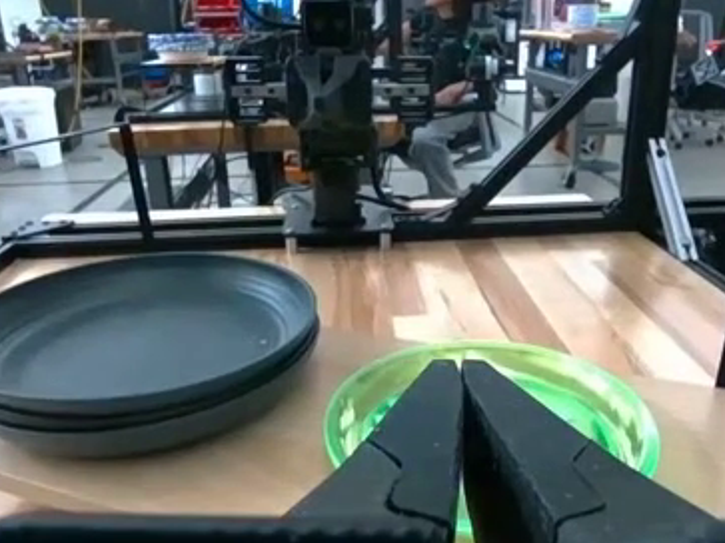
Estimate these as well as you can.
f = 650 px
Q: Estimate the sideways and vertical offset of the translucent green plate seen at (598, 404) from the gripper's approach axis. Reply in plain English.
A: Move 9 cm right and 13 cm down.
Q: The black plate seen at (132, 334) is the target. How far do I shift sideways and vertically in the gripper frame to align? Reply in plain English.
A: Shift 20 cm left and 13 cm down.
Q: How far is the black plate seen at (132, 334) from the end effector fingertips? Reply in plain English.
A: Approximately 39 cm.
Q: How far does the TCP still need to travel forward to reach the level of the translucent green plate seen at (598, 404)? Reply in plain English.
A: Estimated 21 cm.
